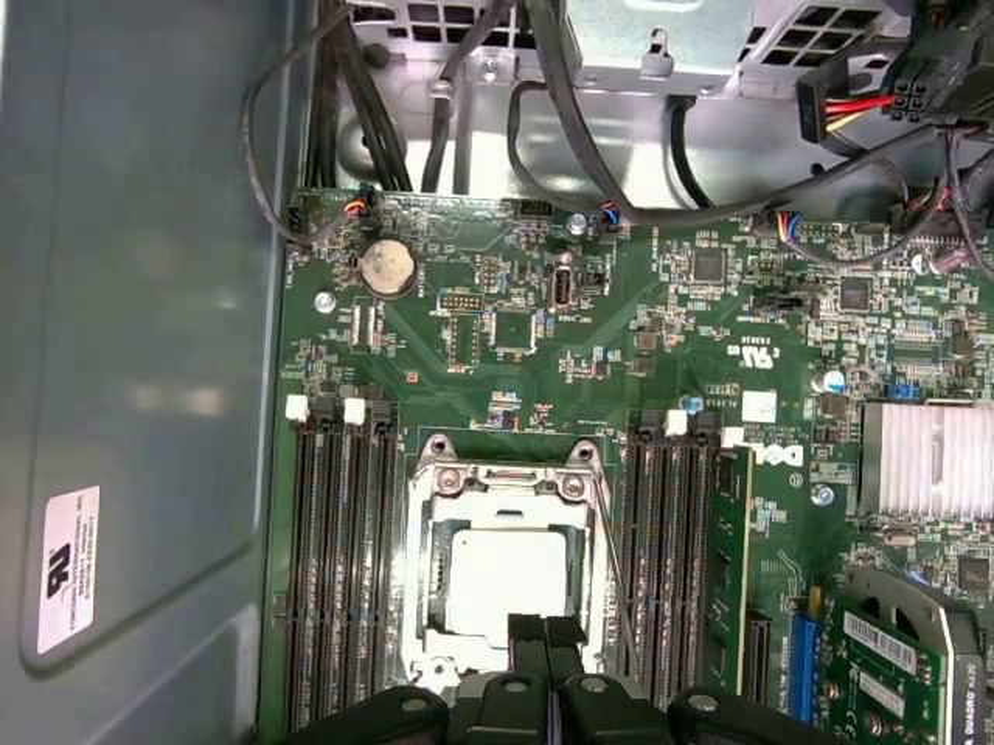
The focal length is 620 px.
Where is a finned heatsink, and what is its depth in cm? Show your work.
Location: (926, 453)
Edge pixels: (926, 517), (929, 405)
Size in pixels = sqrt((929 - 926)**2 + (517 - 405)**2) = 112 px
Physical size ~ 4.2 cm
Depth = focal length * physical size / size in pixels = 620 * 4.2 / 112 = 23.2 cm
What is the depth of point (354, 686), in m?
0.229
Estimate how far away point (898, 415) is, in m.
0.228
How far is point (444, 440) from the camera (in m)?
0.232
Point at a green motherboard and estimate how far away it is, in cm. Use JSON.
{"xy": [482, 326], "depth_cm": 23.5}
